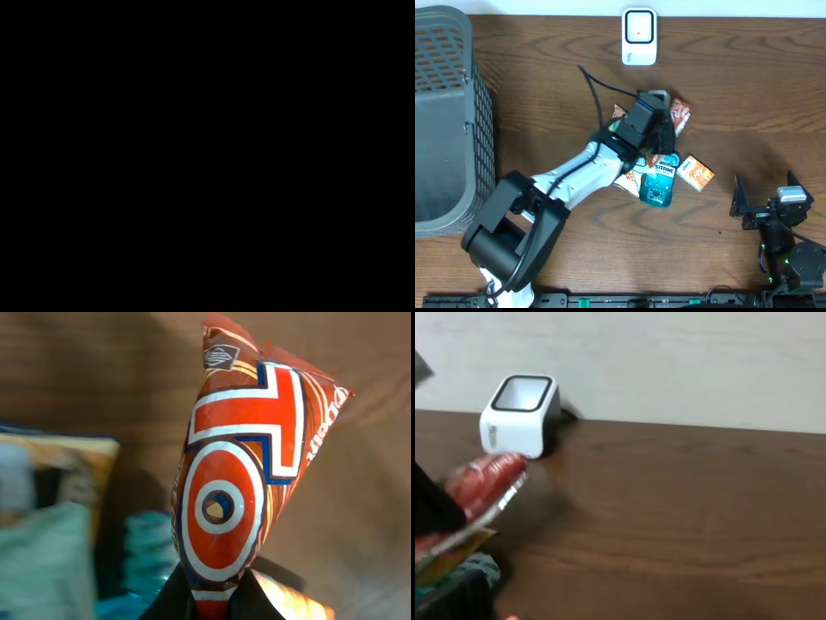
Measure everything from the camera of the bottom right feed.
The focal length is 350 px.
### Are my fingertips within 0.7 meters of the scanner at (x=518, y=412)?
Yes.

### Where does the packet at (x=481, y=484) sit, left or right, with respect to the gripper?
Left.

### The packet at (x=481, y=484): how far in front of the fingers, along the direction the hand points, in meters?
0.158 meters.

